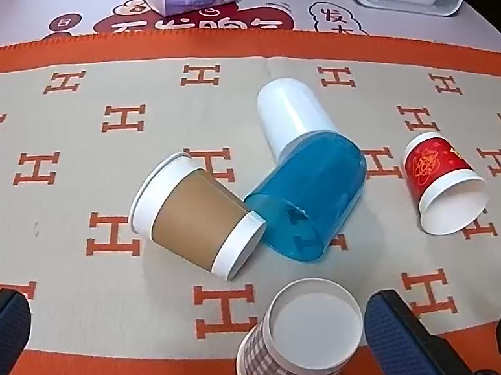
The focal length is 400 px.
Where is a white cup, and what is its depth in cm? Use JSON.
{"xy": [288, 114], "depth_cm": 35.3}
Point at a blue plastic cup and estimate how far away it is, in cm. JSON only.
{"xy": [308, 205], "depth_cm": 27.8}
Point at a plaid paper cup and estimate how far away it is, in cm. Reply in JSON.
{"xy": [295, 348], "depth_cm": 18.7}
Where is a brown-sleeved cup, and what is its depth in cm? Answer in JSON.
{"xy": [198, 215], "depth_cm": 27.9}
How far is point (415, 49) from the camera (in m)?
0.533
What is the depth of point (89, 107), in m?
0.450
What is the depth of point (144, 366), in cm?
26.1
